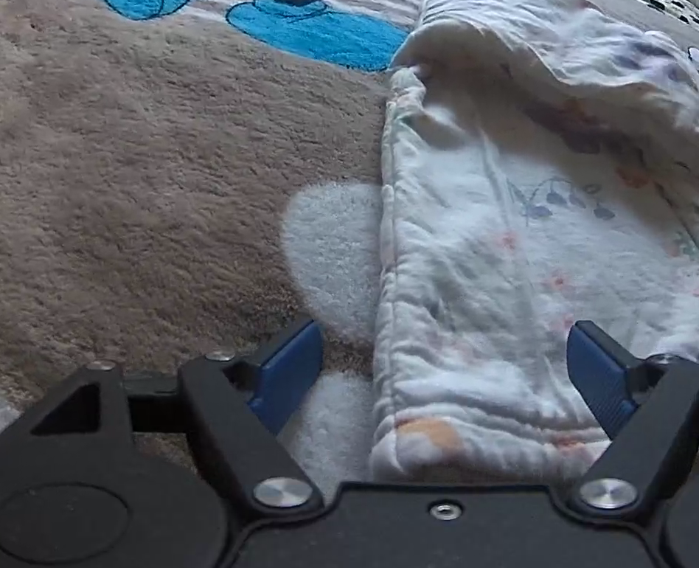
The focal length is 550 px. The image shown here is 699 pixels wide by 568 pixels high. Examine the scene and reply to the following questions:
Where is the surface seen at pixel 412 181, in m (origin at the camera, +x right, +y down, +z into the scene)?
(0.022, -0.037, 0.194)

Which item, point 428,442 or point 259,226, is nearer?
point 428,442

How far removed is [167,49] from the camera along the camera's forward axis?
0.228 m

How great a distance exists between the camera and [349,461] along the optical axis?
5.45 inches

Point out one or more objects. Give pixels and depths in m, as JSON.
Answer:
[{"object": "brown cartoon-mouse blanket", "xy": [76, 172], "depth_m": 0.168}]

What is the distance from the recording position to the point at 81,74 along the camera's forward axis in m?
0.200

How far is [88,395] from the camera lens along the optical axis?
92 millimetres

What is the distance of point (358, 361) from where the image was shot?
0.157 metres

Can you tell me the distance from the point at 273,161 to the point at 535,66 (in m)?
0.127

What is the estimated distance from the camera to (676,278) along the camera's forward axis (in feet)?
0.654

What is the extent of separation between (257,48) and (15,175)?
0.451ft

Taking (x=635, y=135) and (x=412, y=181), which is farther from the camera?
(x=635, y=135)

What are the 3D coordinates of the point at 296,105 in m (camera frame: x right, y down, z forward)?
(-0.024, -0.075, 0.225)

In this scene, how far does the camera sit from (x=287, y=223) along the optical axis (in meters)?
0.181

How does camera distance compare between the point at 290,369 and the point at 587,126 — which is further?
the point at 587,126

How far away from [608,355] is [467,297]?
63 millimetres

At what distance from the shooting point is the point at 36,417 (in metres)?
0.081

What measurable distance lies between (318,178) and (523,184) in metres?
0.080
